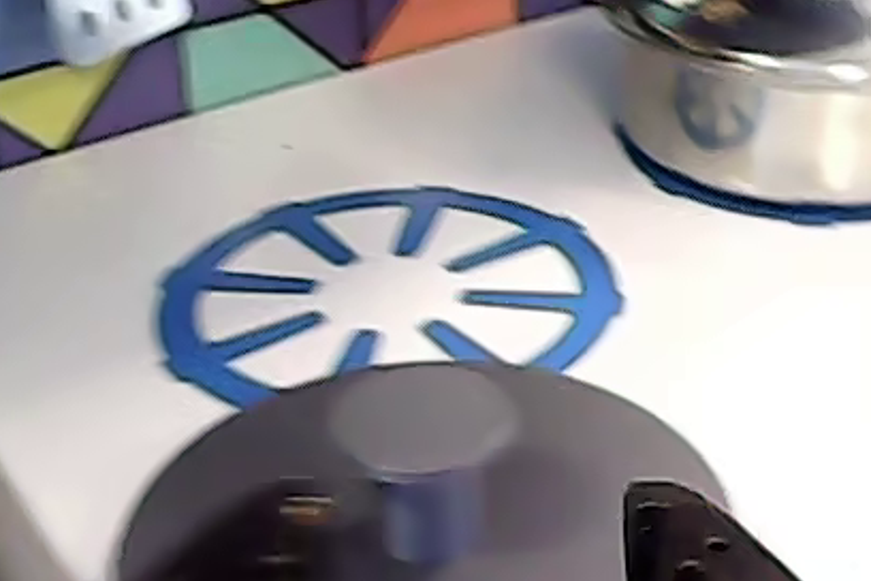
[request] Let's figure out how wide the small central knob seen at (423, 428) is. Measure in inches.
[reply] roughly 0.9 inches
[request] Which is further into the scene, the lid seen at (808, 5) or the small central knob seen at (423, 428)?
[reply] the lid
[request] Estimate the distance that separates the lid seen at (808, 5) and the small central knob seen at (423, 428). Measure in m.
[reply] roughly 0.173 meters
